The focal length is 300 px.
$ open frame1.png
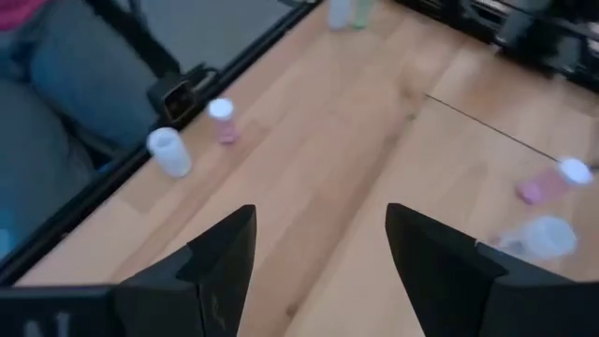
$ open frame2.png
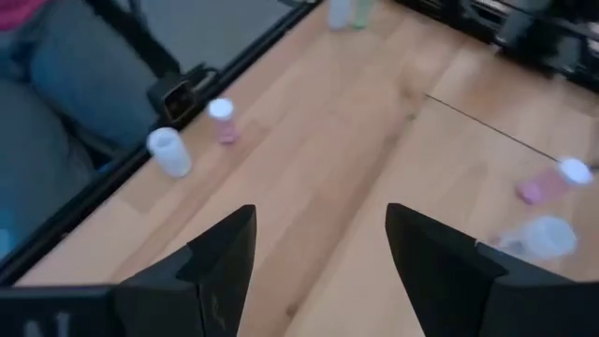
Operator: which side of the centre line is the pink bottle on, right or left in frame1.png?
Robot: right
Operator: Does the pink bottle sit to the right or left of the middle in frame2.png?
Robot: right
